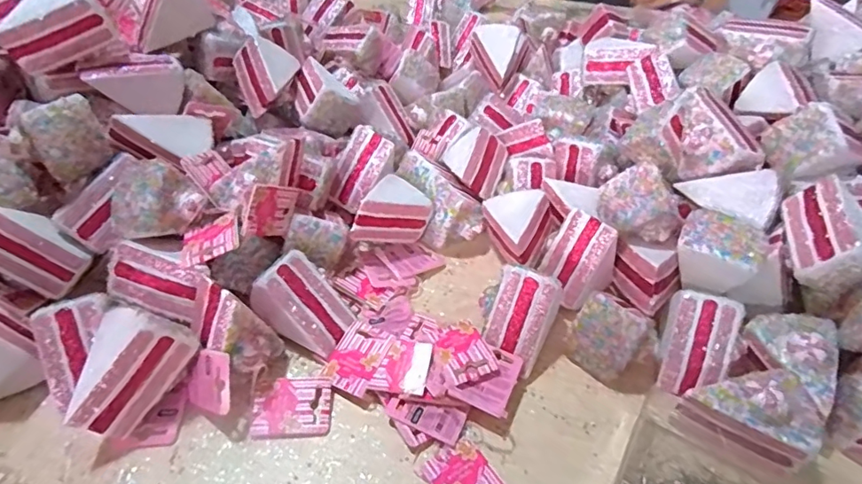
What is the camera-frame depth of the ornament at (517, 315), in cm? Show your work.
Opposite edges: (556, 280), (520, 376)
Real size across the line of sight ≈ 9.0 cm
Size in the image = √((556 − 520)² + (376 − 280)²) = 103 px
Focal length ≈ 520 px
Distance = focal length × real size / size in the image = 520 × 9.0 / 103 = 45.4 cm
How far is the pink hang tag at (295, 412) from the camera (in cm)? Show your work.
Opposite edges: (252, 409), (332, 409)
Real size across the line of sight ≈ 6.4 cm
Size in the image = 332 − 252 = 80 px
Distance = focal length × real size / size in the image = 520 × 6.4 / 80 = 41.6 cm
